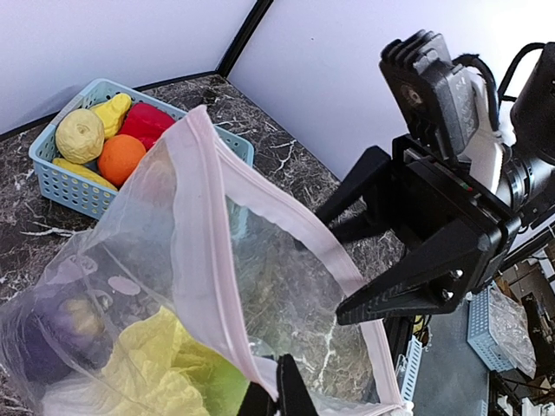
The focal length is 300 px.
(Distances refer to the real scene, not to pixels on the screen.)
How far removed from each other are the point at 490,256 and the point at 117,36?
1.967ft

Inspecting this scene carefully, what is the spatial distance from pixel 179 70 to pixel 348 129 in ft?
1.526

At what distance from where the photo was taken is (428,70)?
0.326ft

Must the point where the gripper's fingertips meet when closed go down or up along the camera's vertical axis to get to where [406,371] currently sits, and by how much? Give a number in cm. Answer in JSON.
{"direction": "down", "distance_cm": 26.7}

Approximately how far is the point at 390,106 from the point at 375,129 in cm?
7.5

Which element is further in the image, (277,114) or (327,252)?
(277,114)

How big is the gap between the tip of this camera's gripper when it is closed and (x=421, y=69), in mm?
125

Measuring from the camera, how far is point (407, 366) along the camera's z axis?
49.6 cm

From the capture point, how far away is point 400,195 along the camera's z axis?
18.3cm

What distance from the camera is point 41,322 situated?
0.743 feet

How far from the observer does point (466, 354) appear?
2.059 feet

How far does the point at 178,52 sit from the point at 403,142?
622mm

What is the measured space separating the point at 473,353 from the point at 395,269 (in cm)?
83.3

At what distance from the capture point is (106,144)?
1.177 feet

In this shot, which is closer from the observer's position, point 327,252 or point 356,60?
point 327,252

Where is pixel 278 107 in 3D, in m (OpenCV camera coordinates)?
(0.025, -0.293, 0.828)

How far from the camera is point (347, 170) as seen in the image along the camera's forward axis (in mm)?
803

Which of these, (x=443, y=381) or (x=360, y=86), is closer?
(x=443, y=381)

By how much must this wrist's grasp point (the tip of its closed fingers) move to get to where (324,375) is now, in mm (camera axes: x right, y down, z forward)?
(79, 195, 300)

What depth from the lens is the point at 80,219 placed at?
34.6 centimetres

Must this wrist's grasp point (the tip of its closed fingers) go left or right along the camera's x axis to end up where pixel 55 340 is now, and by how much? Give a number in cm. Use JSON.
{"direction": "left", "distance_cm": 21.6}

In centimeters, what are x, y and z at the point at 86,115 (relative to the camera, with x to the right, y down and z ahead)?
(-22.8, -11.6, 30.9)

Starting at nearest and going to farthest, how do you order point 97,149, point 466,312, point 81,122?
point 81,122
point 97,149
point 466,312

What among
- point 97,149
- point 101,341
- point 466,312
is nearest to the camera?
point 101,341

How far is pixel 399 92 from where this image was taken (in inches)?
5.12

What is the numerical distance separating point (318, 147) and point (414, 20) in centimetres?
43.7

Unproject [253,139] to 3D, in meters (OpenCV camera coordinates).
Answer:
(-0.037, -0.160, 0.669)
